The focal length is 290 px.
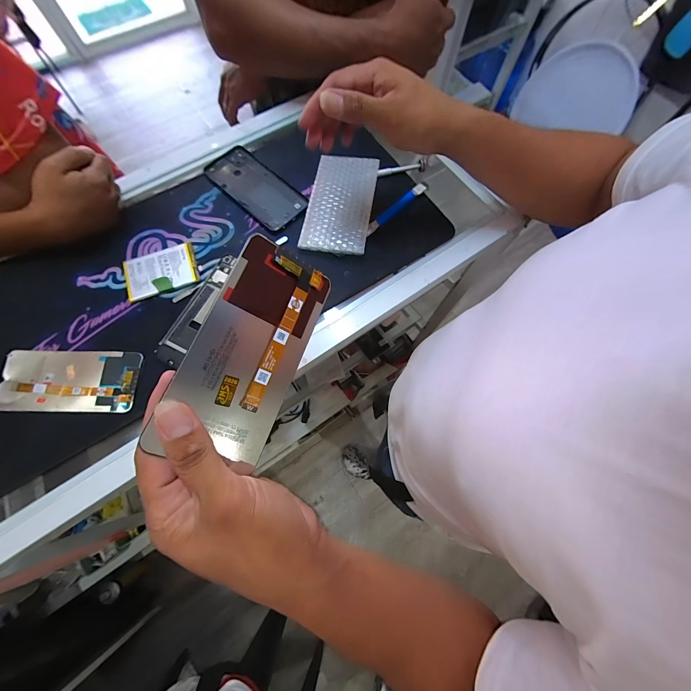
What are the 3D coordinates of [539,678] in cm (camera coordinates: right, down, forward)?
(12.1, 20.7, 18.3)

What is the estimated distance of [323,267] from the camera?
1.306 feet

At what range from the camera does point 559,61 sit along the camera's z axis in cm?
151.2

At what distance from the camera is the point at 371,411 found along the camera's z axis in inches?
53.05

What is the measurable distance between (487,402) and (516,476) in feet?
0.163

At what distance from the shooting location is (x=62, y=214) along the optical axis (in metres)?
0.349

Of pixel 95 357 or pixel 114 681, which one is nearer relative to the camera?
pixel 95 357

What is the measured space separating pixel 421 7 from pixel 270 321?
1.640ft

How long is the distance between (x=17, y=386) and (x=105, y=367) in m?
0.073

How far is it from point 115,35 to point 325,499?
275.3cm

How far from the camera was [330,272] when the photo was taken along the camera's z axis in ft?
1.302

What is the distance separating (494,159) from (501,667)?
17.94 inches

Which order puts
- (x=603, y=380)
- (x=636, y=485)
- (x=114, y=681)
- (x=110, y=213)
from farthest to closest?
(x=114, y=681) → (x=110, y=213) → (x=603, y=380) → (x=636, y=485)

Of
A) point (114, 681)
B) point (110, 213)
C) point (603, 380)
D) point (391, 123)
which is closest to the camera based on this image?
point (603, 380)

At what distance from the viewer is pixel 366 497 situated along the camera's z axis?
125.0 centimetres

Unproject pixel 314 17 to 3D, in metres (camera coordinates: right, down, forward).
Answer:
(-0.041, -0.441, 0.395)

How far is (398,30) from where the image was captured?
1.328 feet

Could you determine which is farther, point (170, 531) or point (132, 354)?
point (132, 354)

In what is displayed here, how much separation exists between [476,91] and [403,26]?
1081mm

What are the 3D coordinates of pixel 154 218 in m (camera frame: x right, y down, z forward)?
(-0.269, -0.180, 0.415)

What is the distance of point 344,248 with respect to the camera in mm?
386

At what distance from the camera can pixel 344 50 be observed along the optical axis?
1.381 ft

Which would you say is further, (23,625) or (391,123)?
(23,625)
